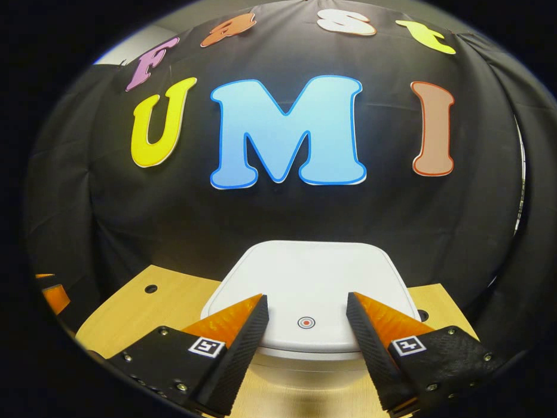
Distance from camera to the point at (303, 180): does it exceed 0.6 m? Nope
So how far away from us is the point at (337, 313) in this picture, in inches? 5.3 in
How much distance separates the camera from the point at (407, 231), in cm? 42.4 cm
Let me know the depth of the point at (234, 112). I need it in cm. 37.8 cm
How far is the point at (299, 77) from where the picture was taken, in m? 0.345 m
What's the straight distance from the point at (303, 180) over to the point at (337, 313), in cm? 32.0 cm
